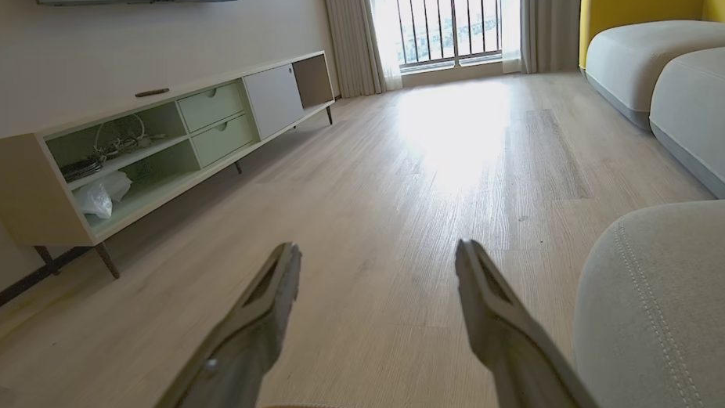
What's the length of the vector from pixel [537, 61] to the seat at pixel [704, 315]? Round it. Use a full sentence.
The distance from pixel [537, 61] to the seat at pixel [704, 315] is 3.4 m.
How much distance lies between pixel [16, 340] and pixel [234, 39], point to point? Round it. Use a full sentence.
The direct distance between pixel [16, 340] and pixel [234, 39] works out to 1.8 m.
Quick one: depth of the seat at pixel [704, 315]? Round it. Use a full sentence.
Looking through the camera, the seat at pixel [704, 315] is about 0.3 m away.
Estimate the distance from the camera to pixel [144, 186]. Round it. Tell me briefly.
The camera is separated from pixel [144, 186] by 1.5 m.
Which sits in front relative to the camera, pixel [601, 292] or pixel [399, 252]? Use a full sentence.
When pixel [601, 292] and pixel [399, 252] are compared by distance to the camera, the closer is pixel [601, 292].
Compute the depth of pixel [16, 340] in camera coordinates. Round it. Tell me briefly.
The z-distance from the camera to pixel [16, 340] is 1.1 m.
